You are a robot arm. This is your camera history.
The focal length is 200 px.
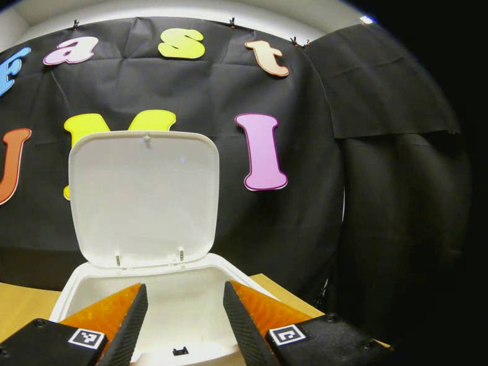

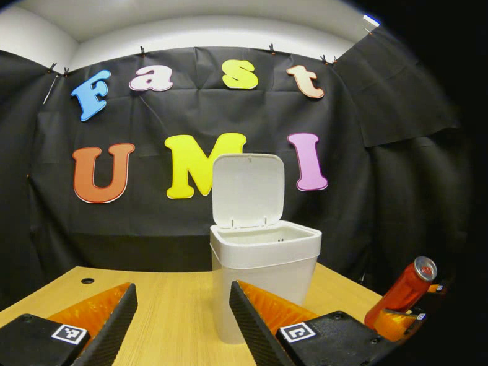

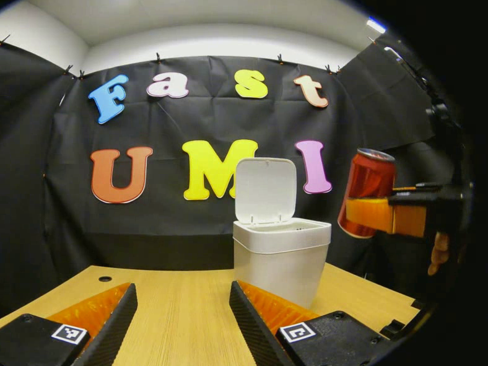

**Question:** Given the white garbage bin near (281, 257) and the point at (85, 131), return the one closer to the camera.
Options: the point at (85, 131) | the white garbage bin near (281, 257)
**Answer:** the white garbage bin near (281, 257)

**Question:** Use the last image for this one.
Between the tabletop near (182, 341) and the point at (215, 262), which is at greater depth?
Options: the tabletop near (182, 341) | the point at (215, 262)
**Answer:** the point at (215, 262)

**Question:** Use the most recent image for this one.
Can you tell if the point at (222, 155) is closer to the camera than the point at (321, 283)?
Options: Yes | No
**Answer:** No

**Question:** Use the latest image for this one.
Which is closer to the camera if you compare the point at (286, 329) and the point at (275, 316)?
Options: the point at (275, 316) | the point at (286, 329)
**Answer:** the point at (286, 329)

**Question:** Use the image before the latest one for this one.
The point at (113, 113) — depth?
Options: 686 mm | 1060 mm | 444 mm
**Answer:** 686 mm

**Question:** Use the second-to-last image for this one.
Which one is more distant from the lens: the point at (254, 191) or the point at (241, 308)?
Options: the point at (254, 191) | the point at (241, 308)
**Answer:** the point at (254, 191)

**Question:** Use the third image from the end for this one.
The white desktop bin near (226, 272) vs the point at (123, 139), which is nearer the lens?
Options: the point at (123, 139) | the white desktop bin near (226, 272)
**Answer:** the point at (123, 139)

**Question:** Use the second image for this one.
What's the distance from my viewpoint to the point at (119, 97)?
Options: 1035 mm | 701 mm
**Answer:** 701 mm

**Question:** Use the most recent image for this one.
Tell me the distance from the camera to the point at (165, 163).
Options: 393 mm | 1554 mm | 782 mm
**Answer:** 782 mm

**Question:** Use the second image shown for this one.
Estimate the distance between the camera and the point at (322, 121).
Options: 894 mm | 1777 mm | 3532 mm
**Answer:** 894 mm

